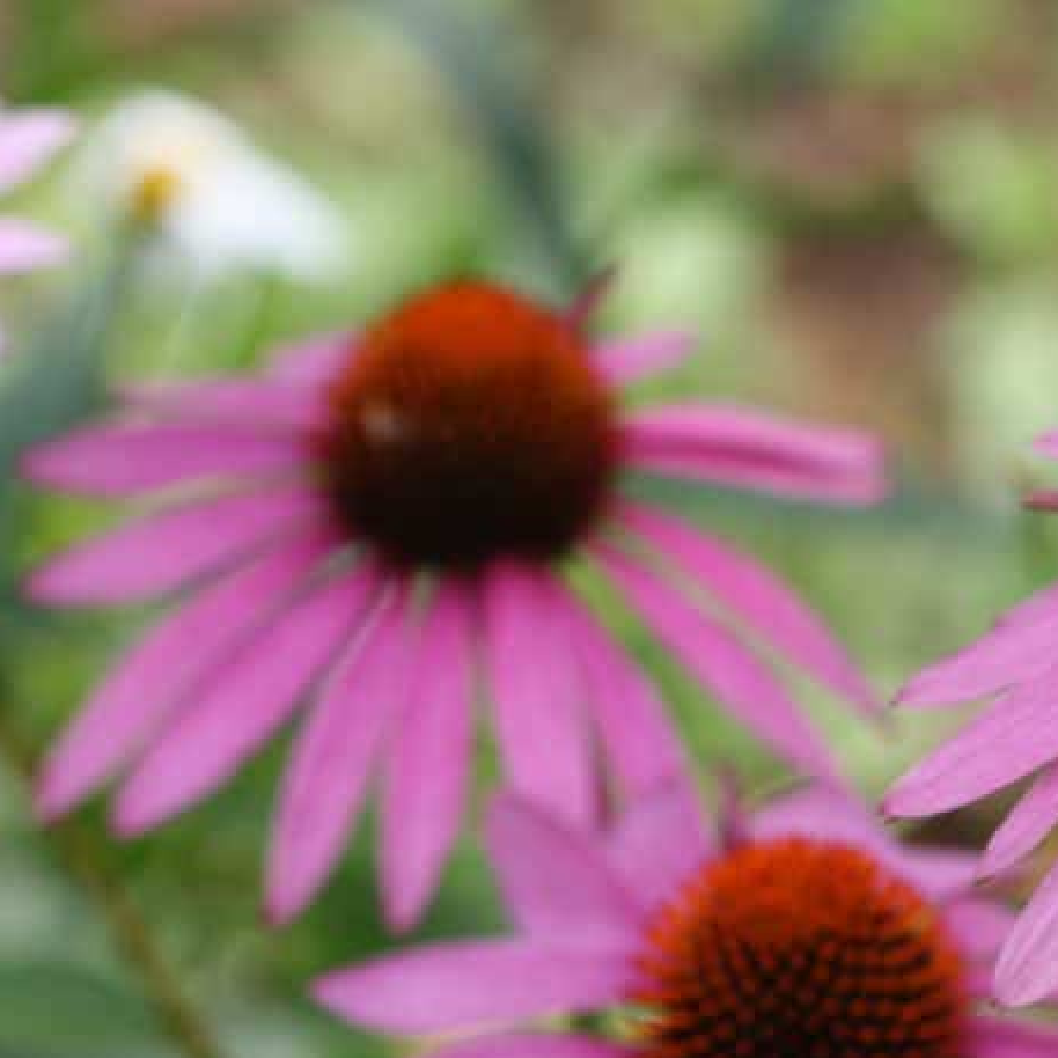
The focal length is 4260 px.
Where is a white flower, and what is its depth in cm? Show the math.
Position in the image: (207, 190)
Edges: (91, 133), (343, 260)
Size in the image = √((343 − 91)² + (260 − 133)²) = 282 px
True size ≈ 4.2 cm
Distance from the camera = focal length × true size ÷ size in the image = 4260 × 4.2 ÷ 282 = 63.4 cm
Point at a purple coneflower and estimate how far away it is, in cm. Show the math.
Position in the image: (427, 579)
Edges: (33, 593), (878, 498)
Size in the image = √((878 − 33)² + (593 − 498)²) = 850 px
True size ≈ 9.7 cm
Distance from the camera = focal length × true size ÷ size in the image = 4260 × 9.7 ÷ 850 = 48.6 cm
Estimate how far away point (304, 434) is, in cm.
49.5
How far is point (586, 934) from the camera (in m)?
0.419
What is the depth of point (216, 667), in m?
0.478
